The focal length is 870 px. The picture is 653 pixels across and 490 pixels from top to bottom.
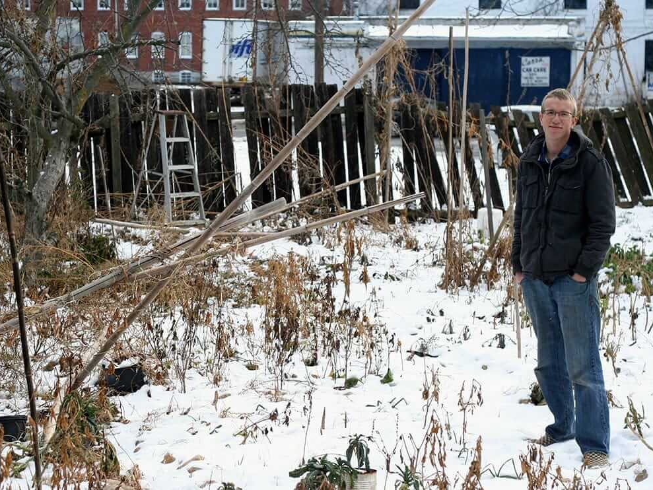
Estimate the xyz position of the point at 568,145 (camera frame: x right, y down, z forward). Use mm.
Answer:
(989, -407, 3580)

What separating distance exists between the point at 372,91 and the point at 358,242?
9.64ft

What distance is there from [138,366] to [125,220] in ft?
11.8

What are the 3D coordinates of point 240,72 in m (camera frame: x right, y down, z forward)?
(-2.44, -4.90, 24.59)

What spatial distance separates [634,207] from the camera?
1068 cm

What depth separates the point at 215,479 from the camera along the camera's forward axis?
3432 mm

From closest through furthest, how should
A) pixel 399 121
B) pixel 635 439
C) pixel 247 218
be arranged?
pixel 247 218
pixel 635 439
pixel 399 121

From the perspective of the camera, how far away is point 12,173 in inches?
259

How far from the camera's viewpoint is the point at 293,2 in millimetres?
8463

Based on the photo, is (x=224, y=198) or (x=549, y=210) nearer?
(x=549, y=210)

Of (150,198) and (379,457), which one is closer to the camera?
(379,457)

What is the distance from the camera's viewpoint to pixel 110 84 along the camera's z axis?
27.0ft

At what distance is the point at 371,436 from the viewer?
3697 millimetres

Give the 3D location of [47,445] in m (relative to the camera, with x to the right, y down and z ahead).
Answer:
(-1.06, 0.76, 3.28)

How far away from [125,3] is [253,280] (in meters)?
3.01

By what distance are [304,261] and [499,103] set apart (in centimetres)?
2009

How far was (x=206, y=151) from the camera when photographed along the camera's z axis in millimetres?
9852

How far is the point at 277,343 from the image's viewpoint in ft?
16.2

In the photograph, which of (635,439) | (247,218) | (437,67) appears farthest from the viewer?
(437,67)

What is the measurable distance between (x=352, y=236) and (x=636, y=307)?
253 cm

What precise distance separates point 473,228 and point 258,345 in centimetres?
477

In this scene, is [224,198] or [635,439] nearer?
[635,439]

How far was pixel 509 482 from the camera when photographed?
3466 mm
